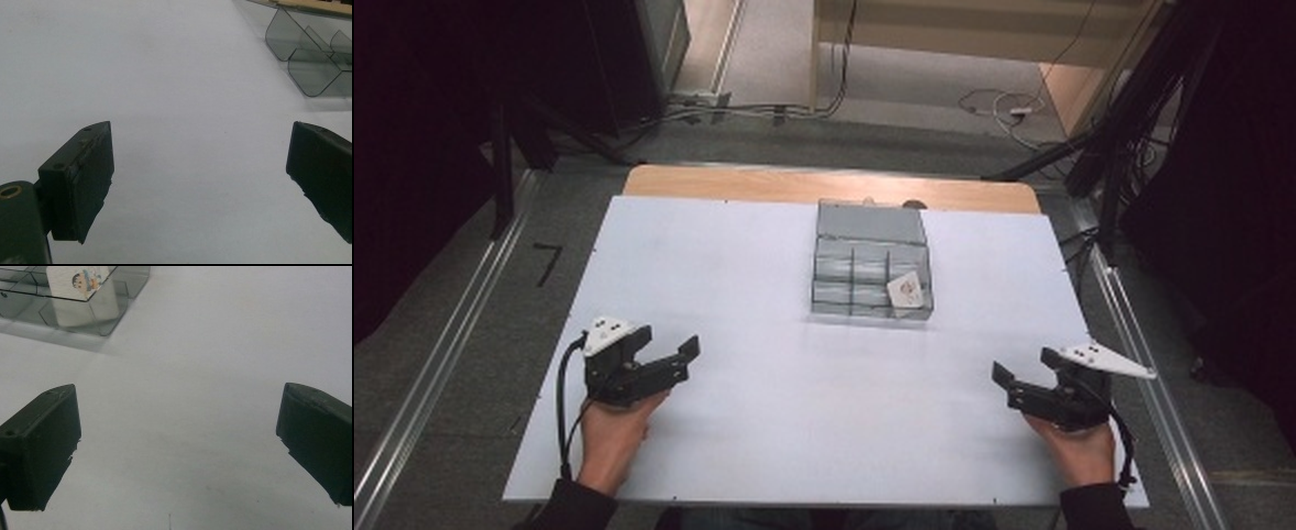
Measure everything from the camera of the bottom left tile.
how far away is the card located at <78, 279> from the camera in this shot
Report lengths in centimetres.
Approx. 21.6 centimetres

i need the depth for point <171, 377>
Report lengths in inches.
Approx. 7.6 inches

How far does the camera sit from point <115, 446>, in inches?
Approx. 6.3 inches

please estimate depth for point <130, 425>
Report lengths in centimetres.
Approx. 16.9 centimetres

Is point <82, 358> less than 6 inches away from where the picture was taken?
No

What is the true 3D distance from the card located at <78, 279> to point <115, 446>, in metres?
Approx. 0.161 metres

